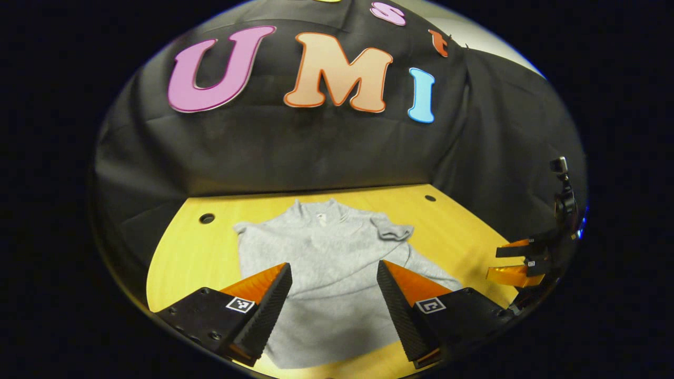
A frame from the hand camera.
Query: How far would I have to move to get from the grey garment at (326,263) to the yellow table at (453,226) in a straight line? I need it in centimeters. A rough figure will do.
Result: 43
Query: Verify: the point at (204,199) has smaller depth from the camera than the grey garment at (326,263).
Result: nope
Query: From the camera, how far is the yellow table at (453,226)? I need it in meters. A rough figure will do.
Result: 0.45
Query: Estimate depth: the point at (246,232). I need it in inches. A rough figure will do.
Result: 12
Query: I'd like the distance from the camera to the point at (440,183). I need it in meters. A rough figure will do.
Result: 0.76
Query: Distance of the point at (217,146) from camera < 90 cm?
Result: yep
